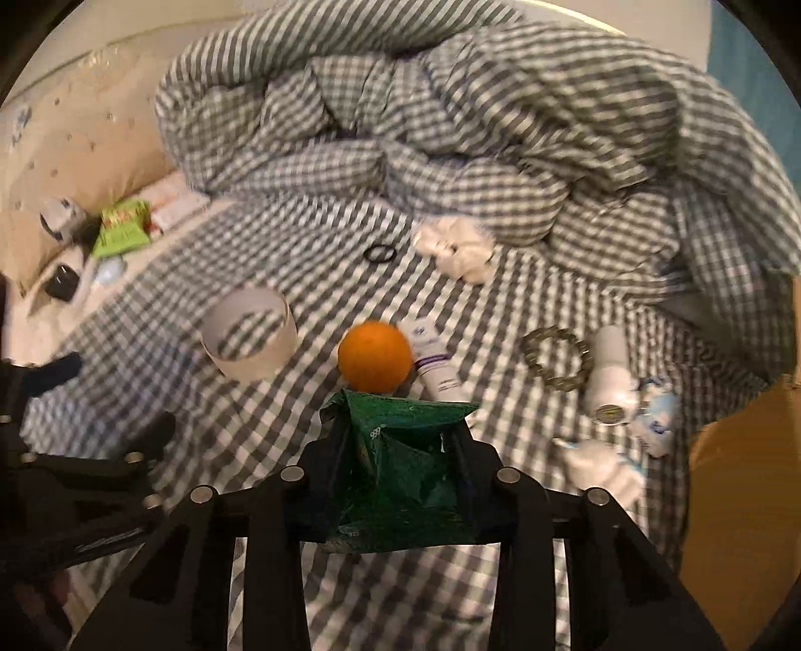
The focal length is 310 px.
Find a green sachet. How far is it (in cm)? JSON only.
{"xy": [399, 498], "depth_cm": 9.2}
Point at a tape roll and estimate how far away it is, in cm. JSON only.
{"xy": [265, 362], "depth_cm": 22.2}
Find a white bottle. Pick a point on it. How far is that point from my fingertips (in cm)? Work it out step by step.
Where the fingertips would meet: pixel (403, 421), depth ≈ 12.9 cm
White bottle: pixel (435, 367), depth ≈ 24.0 cm
Ahead = object depth - fingertip depth = 24.0 - 12.9 = 11.1 cm
Right of the fingertips ≈ 2.6 cm
Down from the fingertips ≈ -1.2 cm
Distance = sqrt(ahead^2 + right^2 + down^2) = sqrt(11.1^2 + 2.6^2 + (-1.2)^2) = 11.5 cm
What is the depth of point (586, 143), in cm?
24.7
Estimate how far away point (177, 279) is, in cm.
28.9
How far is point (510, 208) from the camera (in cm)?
33.8
